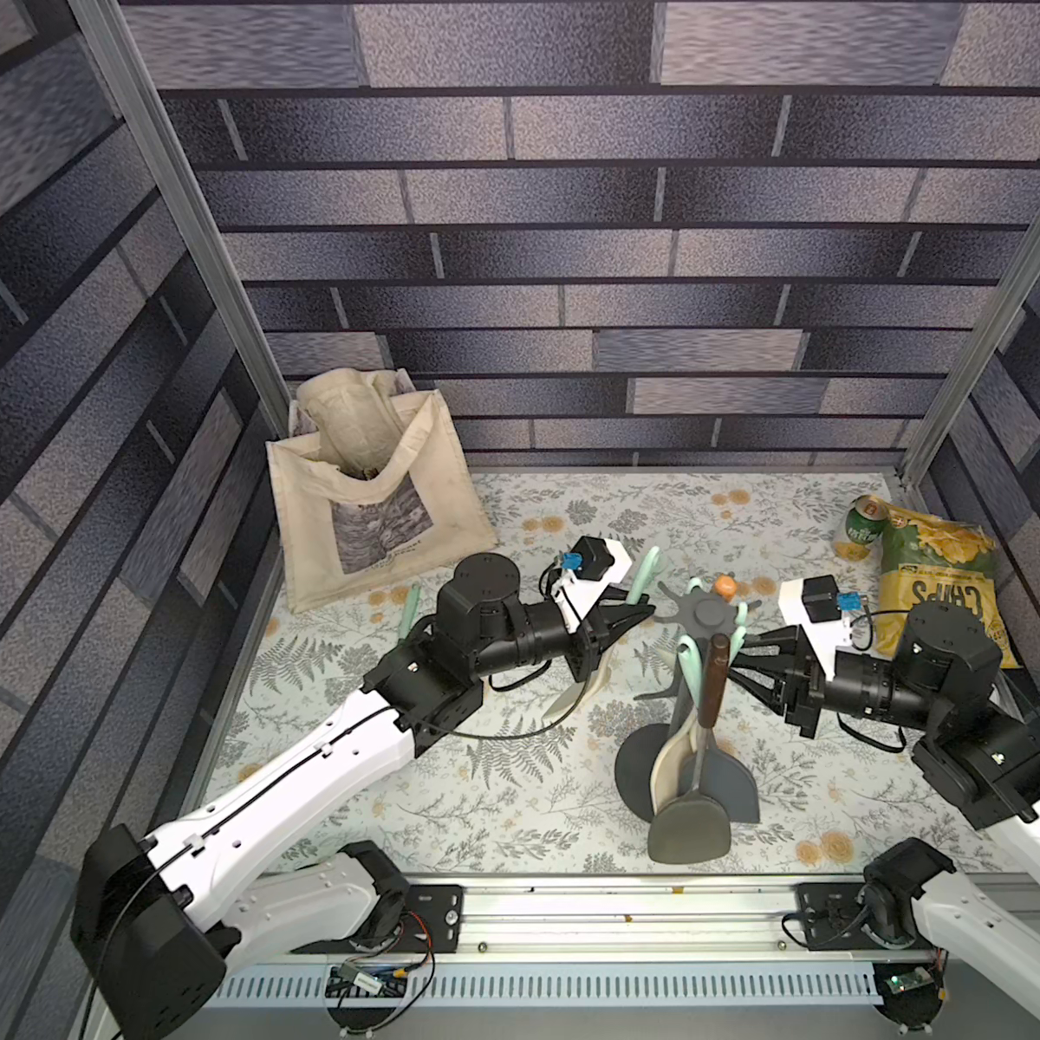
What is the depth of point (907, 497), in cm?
125.4
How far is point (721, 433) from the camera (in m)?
1.215
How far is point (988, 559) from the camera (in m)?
0.993
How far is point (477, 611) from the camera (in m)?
0.517
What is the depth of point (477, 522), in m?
1.084
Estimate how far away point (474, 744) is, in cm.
89.1
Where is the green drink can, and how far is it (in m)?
(868, 514), 1.022 m
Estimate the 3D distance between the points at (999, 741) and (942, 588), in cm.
52.7
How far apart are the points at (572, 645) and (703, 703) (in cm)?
13.3
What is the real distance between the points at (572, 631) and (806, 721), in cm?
23.3
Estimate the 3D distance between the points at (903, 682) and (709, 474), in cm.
73.8
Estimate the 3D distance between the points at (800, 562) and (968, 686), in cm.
62.4
